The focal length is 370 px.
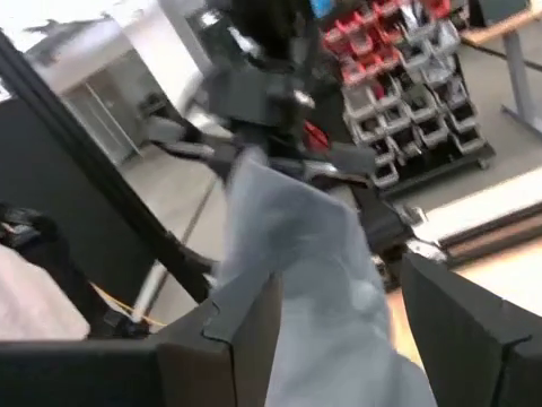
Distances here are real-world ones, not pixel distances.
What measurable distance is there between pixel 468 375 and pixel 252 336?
0.04 metres

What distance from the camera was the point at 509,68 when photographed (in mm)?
2180

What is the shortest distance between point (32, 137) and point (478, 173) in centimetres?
320.1

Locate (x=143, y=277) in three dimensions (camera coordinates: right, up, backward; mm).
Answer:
(-1104, -651, -3295)

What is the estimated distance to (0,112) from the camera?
274.5 cm

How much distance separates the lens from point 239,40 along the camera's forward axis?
0.890 feet

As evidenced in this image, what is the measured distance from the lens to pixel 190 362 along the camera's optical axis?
0.149 ft

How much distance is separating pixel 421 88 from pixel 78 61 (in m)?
4.65

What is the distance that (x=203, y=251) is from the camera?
3275mm

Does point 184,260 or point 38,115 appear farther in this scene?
point 184,260

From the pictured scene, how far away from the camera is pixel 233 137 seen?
0.29m

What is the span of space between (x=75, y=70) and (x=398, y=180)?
15.229 feet

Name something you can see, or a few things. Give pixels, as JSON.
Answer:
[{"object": "hat", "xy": [294, 254]}]

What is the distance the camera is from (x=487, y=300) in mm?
69

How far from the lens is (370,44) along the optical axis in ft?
6.59

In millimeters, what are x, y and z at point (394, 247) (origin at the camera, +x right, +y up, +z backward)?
(226, -79, -644)

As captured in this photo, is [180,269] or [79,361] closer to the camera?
[79,361]

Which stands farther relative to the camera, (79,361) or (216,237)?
(216,237)
